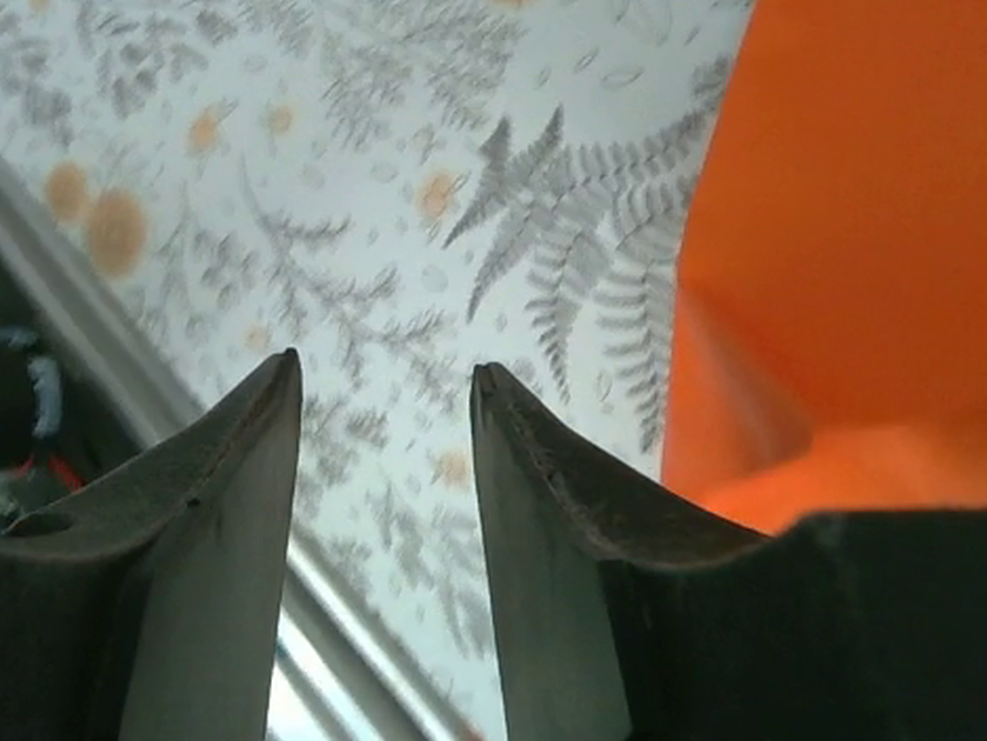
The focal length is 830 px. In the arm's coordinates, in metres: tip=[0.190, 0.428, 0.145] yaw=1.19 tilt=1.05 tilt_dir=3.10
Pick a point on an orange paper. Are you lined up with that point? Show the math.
Orange paper: at (868, 318)
Spot straight below the gripper: (599, 366)
Error right in the image ≈ 0.076 m
Error up in the image ≈ 0.014 m
Image right, in the arm's axes = (cos(yaw), sin(yaw)) = (cos(1.19), sin(1.19)) = (0.372, 0.928)
Image up, in the arm's axes = (-sin(yaw), cos(yaw)) = (-0.928, 0.372)
Move = error right × image right + error up × image up = 0.076 × (0.372, 0.928) + 0.014 × (-0.928, 0.372) = (0.015, 0.076) m
New position = tip + move = (0.190, 0.428) + (0.015, 0.076) = (0.205, 0.504) m
Distance to move = √(0.015² + 0.076²) = 0.077 m
Lined up (within 0.02 m)? 0.077 ≥ 0.02, so no
